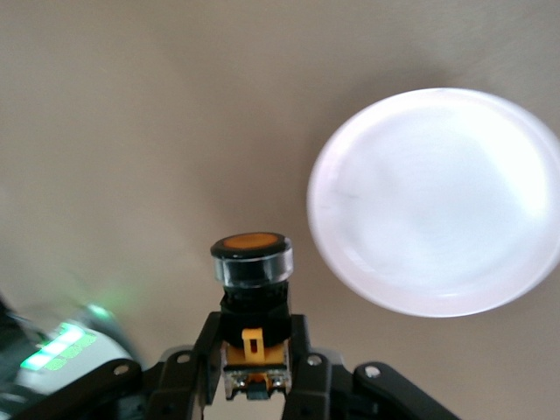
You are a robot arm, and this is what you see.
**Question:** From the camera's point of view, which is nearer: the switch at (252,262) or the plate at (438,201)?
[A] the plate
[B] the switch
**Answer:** B

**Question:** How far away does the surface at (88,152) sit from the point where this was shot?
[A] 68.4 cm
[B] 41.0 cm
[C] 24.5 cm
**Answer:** B

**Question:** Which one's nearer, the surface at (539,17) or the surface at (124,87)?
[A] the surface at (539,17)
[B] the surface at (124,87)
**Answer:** A

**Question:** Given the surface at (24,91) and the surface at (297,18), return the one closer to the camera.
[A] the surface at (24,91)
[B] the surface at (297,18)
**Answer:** B

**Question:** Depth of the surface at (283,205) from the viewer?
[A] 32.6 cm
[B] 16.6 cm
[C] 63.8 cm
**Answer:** A

